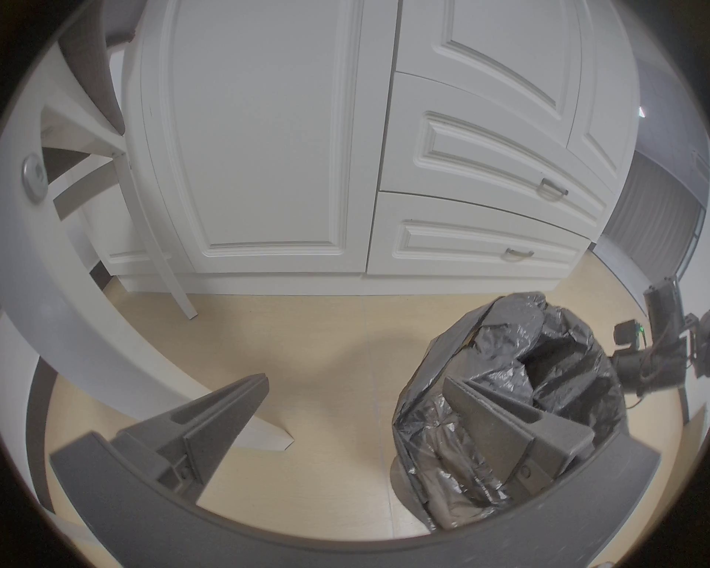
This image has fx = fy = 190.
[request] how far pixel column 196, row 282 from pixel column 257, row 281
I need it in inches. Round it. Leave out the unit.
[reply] 7
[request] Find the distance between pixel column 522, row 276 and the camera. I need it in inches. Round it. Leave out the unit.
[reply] 18
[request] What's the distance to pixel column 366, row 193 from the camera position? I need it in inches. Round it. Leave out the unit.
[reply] 12
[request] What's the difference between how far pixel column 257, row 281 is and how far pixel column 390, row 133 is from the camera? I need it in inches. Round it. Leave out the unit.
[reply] 7
